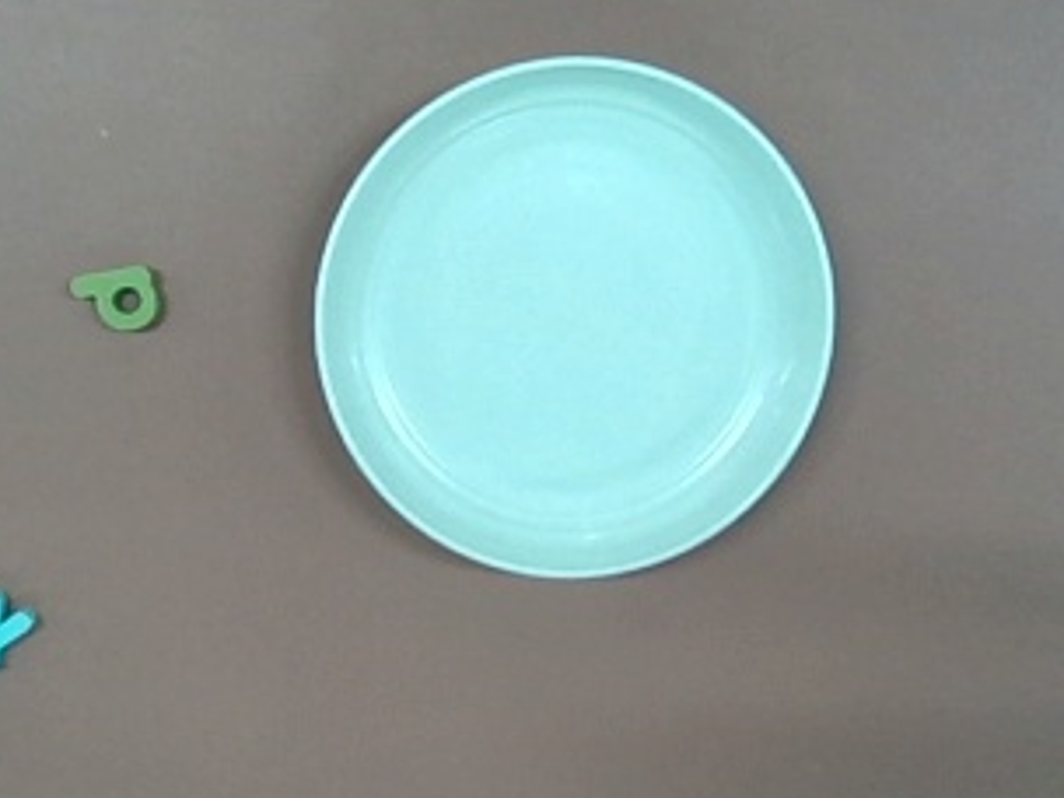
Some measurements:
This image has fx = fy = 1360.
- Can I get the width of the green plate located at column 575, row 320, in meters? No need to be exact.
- Roughly 0.20 meters.
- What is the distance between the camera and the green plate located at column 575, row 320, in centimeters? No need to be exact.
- 54 centimeters or so.
